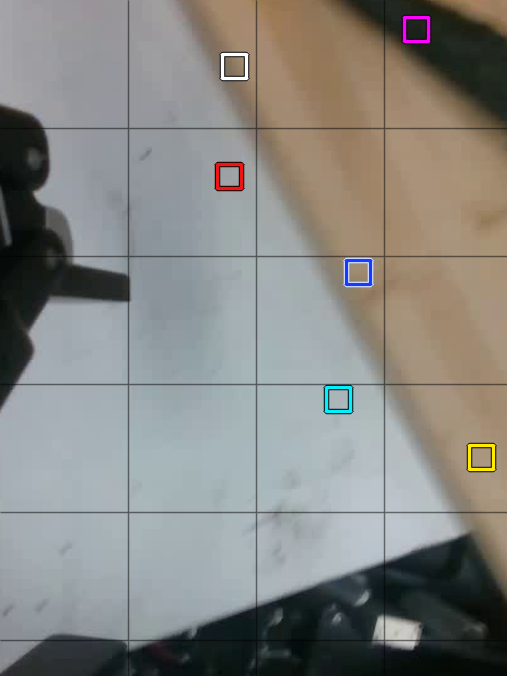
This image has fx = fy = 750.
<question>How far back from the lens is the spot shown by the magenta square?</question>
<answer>336 mm.</answer>
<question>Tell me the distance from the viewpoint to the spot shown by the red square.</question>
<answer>350 mm.</answer>
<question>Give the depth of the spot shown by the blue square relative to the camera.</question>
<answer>352 mm.</answer>
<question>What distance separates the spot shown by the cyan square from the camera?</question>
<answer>362 mm.</answer>
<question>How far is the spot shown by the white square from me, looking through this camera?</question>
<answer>340 mm.</answer>
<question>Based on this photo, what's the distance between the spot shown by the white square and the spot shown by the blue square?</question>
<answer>108 mm.</answer>
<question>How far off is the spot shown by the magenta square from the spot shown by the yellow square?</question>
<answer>205 mm.</answer>
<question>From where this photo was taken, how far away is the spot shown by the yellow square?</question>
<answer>380 mm.</answer>
